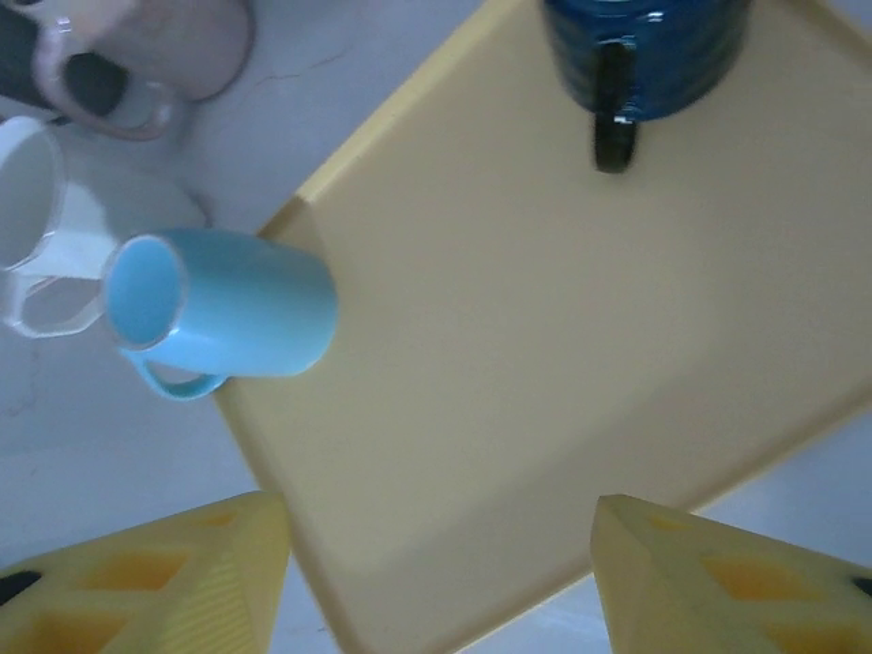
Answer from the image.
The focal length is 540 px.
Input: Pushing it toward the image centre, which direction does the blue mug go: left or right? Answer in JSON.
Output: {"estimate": "right"}
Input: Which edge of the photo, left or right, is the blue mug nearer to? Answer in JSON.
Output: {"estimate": "left"}
